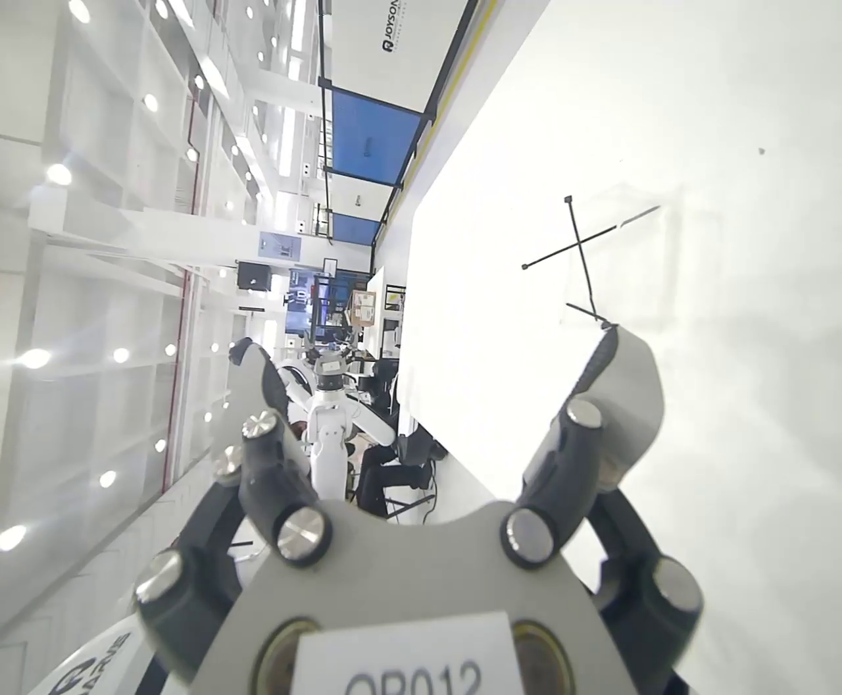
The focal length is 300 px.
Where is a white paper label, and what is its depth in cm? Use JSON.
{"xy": [463, 655], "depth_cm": 4.3}
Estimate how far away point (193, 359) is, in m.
5.097
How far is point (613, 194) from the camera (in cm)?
24.1
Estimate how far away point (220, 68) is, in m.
4.248
